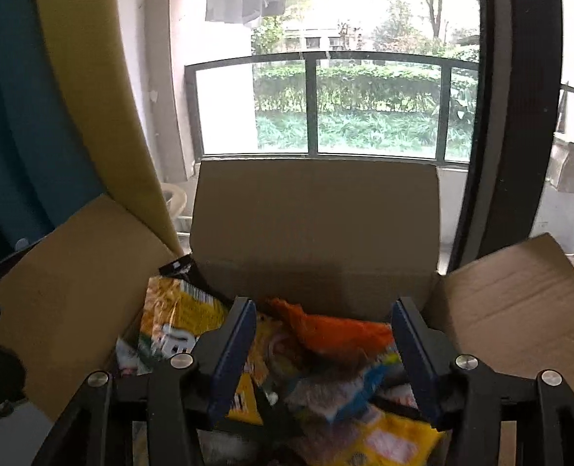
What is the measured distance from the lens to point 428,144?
1.560m

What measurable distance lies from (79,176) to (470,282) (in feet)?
1.273

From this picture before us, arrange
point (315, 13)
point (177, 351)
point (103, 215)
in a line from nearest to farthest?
point (177, 351), point (103, 215), point (315, 13)

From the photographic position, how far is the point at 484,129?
24.5 cm

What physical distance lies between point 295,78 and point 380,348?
64.34 inches

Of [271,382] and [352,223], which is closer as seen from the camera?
[271,382]

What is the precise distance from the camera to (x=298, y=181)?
309 mm

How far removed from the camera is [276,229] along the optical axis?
12.07 inches

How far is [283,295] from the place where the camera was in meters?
0.311

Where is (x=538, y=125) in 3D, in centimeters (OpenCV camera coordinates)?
(22.7, -9.8, 19.3)

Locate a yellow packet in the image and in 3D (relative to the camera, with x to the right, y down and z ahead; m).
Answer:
(377, 457), at (0.053, 0.146, 0.150)

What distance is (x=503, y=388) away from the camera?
0.196 ft

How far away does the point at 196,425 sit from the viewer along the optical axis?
66mm

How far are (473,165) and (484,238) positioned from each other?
0.265 feet

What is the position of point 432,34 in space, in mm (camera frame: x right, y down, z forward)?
(746, -1065, 1221)

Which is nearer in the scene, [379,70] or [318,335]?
[318,335]

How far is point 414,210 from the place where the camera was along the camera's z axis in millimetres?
279

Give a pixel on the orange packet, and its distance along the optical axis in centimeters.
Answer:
(343, 329), 20.2 centimeters

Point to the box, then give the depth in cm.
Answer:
[318,216], 29.9 cm

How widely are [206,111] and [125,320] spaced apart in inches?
70.06
